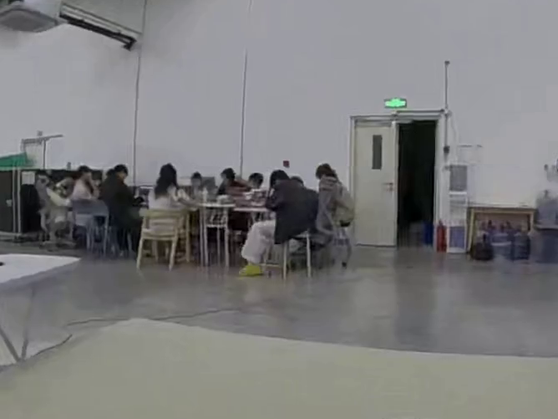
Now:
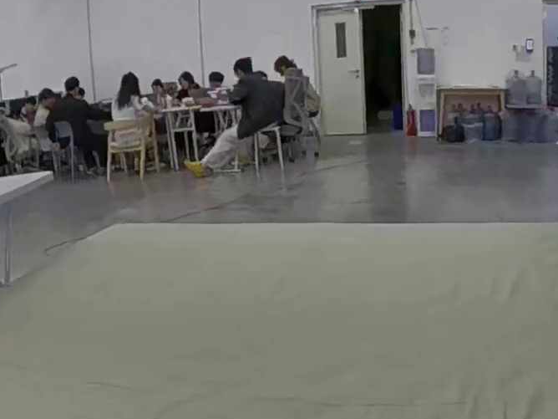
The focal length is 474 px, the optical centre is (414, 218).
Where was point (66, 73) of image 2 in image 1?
[111, 158]
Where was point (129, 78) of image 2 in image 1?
[168, 169]
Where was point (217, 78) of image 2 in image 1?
[256, 178]
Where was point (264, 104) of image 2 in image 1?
[298, 213]
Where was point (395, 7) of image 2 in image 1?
[431, 123]
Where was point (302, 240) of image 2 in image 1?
[312, 359]
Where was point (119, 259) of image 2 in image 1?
[134, 355]
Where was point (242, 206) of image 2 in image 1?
[264, 309]
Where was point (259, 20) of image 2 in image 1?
[299, 125]
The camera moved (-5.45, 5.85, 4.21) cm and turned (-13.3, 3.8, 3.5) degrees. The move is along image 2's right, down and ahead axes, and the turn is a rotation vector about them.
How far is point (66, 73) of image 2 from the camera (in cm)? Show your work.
In image 1: (111, 158)
Lens distortion: too large to triangulate
Estimated depth ≈ 724.8 cm
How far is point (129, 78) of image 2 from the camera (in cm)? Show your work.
In image 1: (168, 169)
Lens distortion: too large to triangulate
Estimated depth ≈ 467.1 cm
